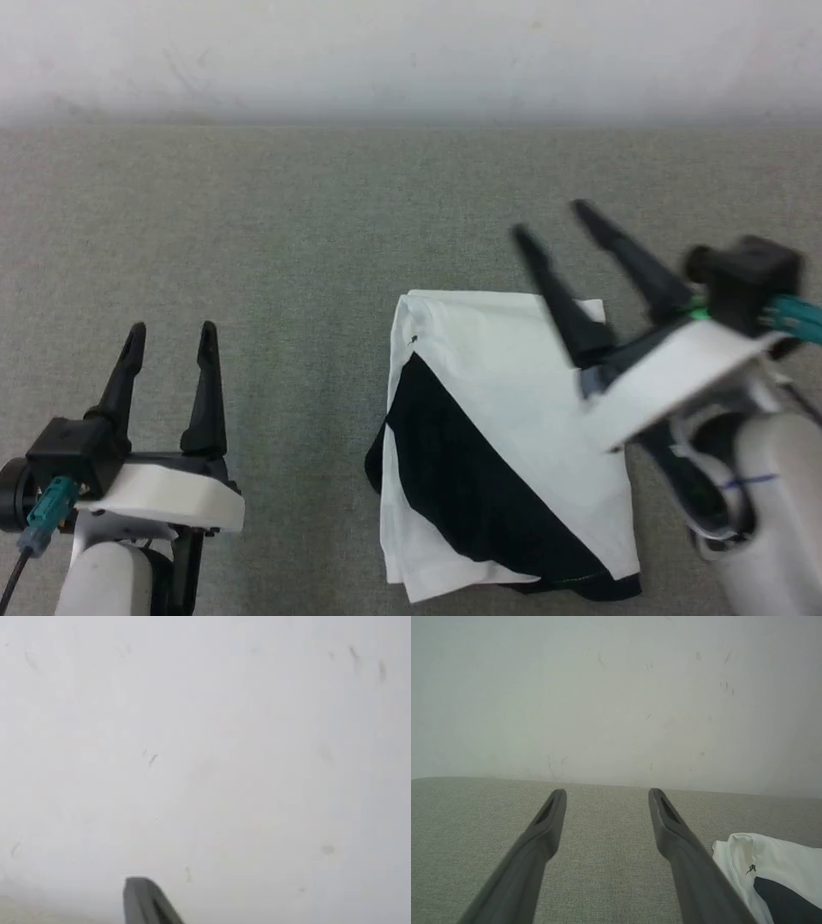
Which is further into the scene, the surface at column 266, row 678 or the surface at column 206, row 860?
surface at column 206, row 860
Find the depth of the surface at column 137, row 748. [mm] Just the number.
517
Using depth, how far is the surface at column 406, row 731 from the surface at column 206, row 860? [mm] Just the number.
210
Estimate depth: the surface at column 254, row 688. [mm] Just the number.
462
